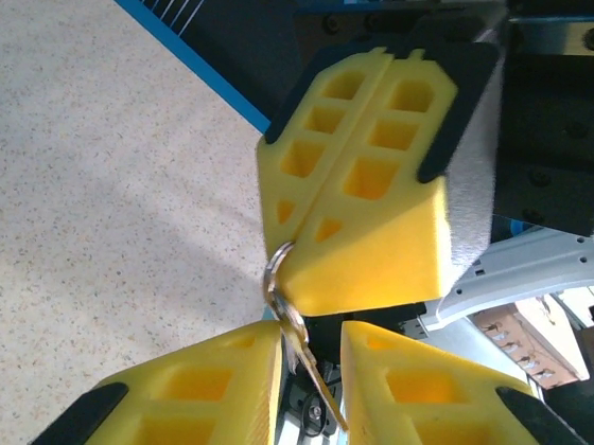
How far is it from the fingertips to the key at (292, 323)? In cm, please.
0.9 cm away.

